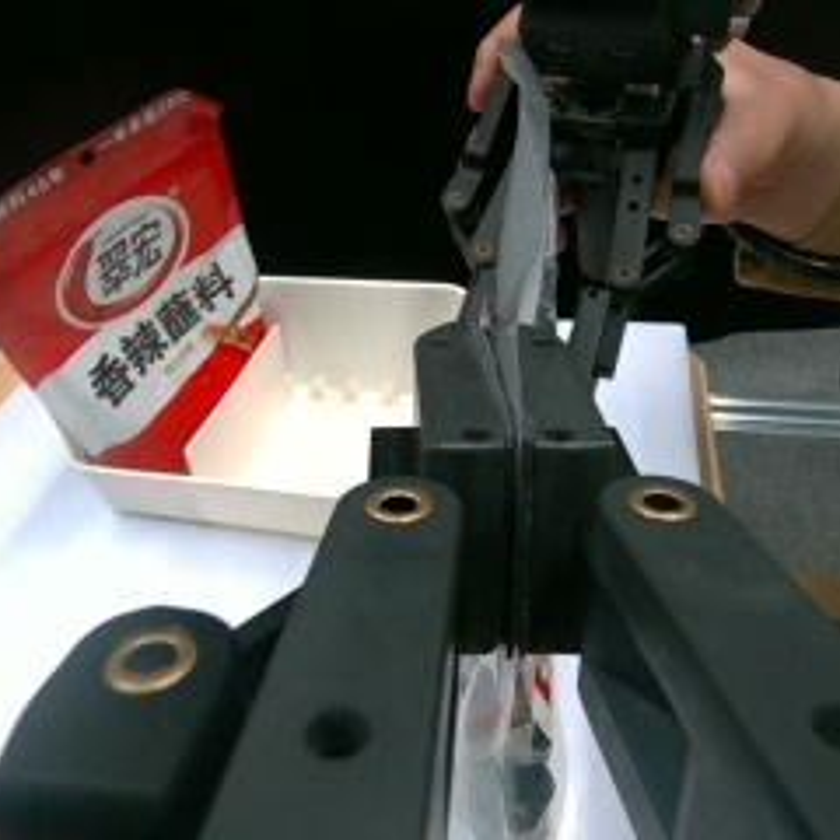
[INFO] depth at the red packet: 40 cm
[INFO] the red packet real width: 15 cm
